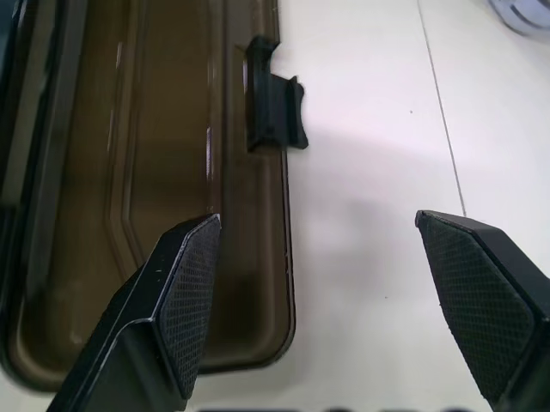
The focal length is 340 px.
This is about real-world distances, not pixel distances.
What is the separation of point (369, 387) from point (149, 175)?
0.366 feet

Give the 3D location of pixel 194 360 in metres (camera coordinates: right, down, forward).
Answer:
(-0.016, 0.034, 0.073)

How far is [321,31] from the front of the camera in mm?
186

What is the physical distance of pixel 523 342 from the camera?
0.059 m

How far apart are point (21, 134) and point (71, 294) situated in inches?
1.89

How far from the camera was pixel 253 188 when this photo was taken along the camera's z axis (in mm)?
133

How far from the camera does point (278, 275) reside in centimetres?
12.5

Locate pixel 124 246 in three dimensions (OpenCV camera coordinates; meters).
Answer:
(-0.046, 0.013, 0.106)

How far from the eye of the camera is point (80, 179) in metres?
0.108

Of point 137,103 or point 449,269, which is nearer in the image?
point 449,269

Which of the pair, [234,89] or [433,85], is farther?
[433,85]

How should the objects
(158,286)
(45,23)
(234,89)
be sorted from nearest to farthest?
(158,286)
(45,23)
(234,89)

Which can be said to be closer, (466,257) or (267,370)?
(466,257)

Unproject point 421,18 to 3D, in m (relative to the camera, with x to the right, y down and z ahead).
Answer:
(0.112, -0.139, 0.248)

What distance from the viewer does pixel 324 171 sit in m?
0.152

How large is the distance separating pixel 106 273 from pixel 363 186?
4.48 inches

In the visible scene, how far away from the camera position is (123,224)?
4.26 inches

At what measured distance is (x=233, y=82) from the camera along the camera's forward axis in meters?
0.145

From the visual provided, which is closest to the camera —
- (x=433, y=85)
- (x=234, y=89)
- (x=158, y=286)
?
(x=158, y=286)

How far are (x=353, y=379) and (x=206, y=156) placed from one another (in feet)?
0.327

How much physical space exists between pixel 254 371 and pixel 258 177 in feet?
0.229

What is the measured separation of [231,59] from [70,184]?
0.085 m

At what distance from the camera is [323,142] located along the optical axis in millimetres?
158
